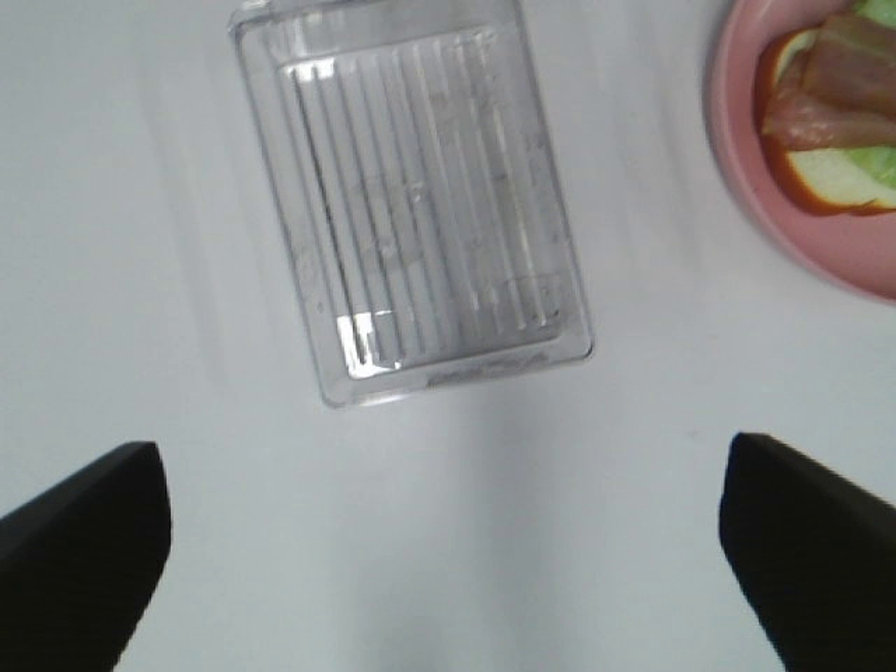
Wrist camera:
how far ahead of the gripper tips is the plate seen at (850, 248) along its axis Moving straight along its axis, the tool tip reaches the level of the plate seen at (850, 248) after 0.242 m.
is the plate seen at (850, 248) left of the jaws No.
